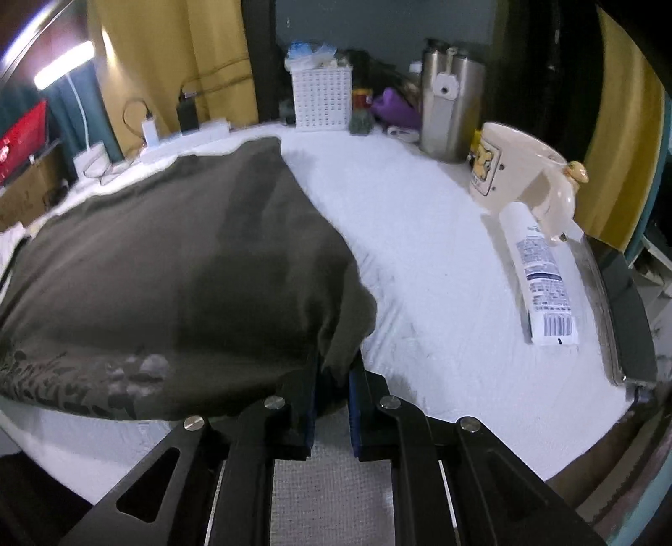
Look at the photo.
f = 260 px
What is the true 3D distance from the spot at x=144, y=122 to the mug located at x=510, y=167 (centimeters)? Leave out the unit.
57.6
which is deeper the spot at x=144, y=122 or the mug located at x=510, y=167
spot at x=144, y=122
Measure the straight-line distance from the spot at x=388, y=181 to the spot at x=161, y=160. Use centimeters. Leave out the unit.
40.8
